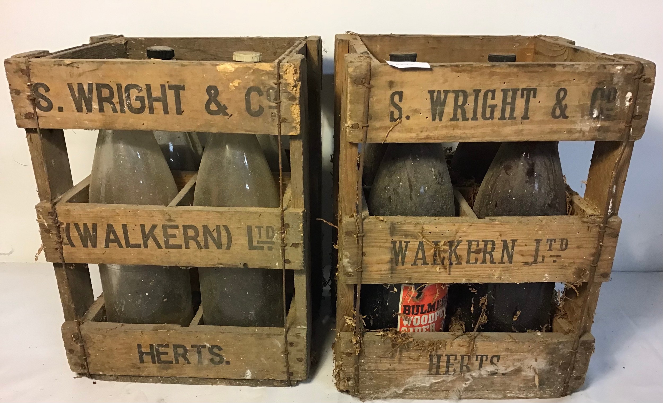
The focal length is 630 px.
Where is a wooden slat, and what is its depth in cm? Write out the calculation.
Position in the image: (301, 195)
Opposite edges: (304, 44), (306, 359)
Span in the image = sqrt((306 - 304)^2 + (359 - 44)^2) = 315 px
Actual span: about 31.3 cm
Depth = focal length * actual span / span in the image = 630 * 31.3 / 315 = 62.6 cm
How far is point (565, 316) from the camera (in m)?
0.69
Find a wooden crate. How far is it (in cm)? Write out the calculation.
Position in the image: (177, 223)
Opposite edges: (148, 38), (209, 382)
Span in the image = sqrt((209 - 148)^2 + (382 - 38)^2) = 349 px
Actual span: about 35.2 cm
Depth = focal length * actual span / span in the image = 630 * 35.2 / 349 = 63.5 cm
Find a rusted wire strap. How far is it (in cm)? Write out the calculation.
Position in the image: (361, 233)
Opposite edges: (356, 391), (369, 63)
Span in the image = sqrt((369 - 356)^2 + (391 - 63)^2) = 328 px
Actual span: about 32.4 cm
Depth = focal length * actual span / span in the image = 630 * 32.4 / 328 = 62.2 cm
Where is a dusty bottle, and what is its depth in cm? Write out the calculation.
Position in the image: (141, 185)
Opposite edges: (121, 130), (153, 322)
Span in the image = sqrt((153 - 121)^2 + (322 - 130)^2) = 195 px
Actual span: about 21.5 cm
Depth = focal length * actual span / span in the image = 630 * 21.5 / 195 = 69.5 cm
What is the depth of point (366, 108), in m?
0.57
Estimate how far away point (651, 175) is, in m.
0.92
